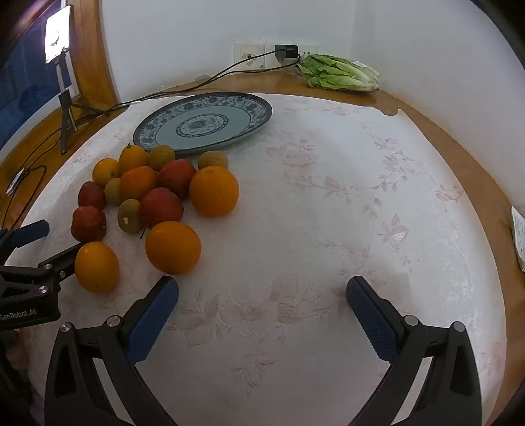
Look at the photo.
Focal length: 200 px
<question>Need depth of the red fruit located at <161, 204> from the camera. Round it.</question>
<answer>about 12 cm</answer>
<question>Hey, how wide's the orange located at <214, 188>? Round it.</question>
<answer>about 3 cm</answer>
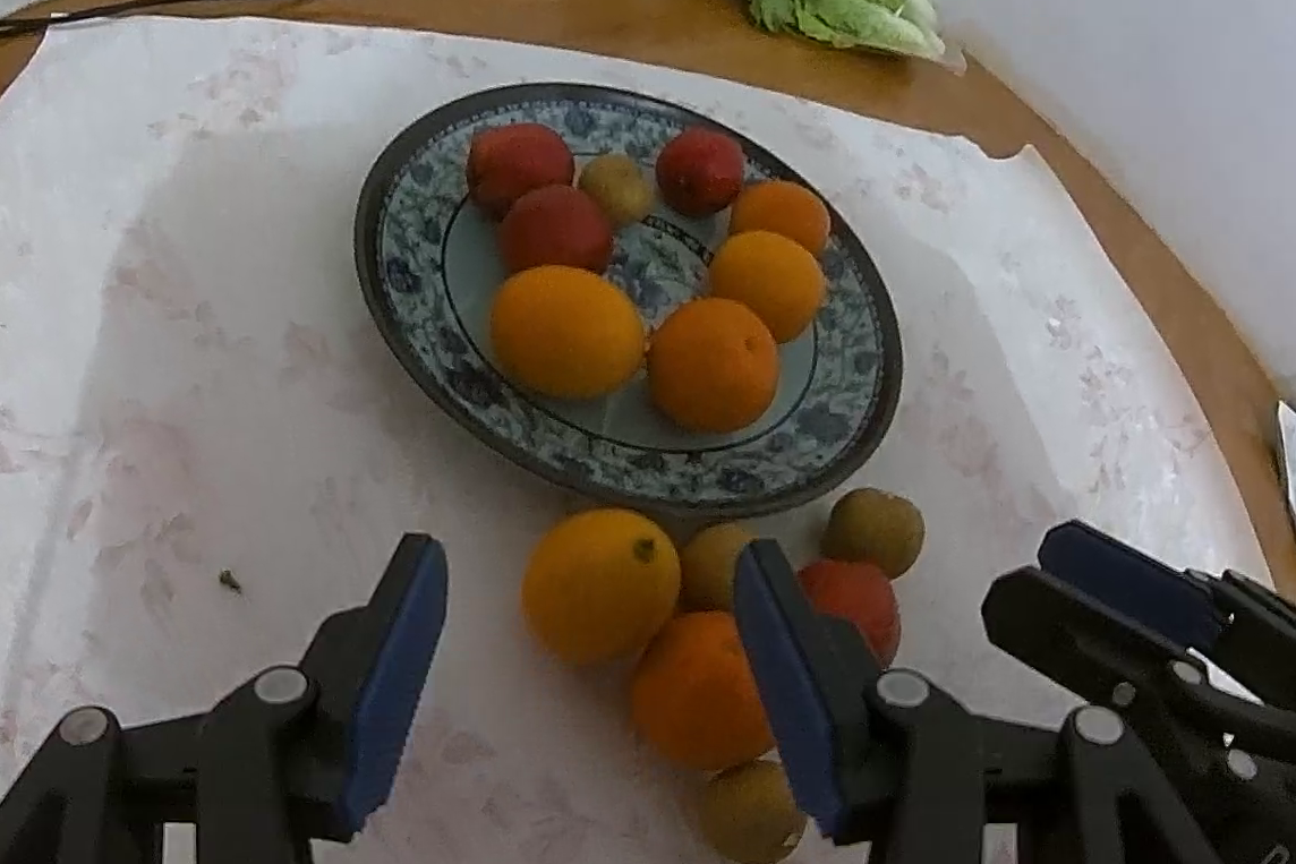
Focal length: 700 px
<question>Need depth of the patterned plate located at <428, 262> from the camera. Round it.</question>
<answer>about 19 cm</answer>
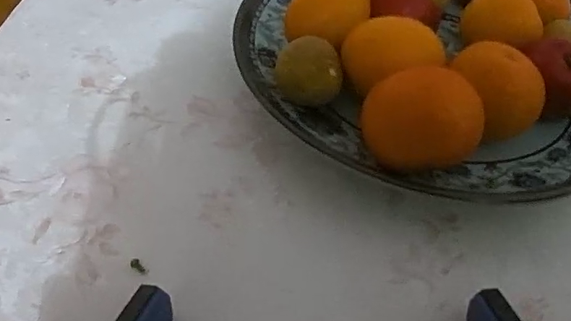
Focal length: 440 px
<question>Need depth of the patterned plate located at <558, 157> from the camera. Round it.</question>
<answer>about 14 cm</answer>
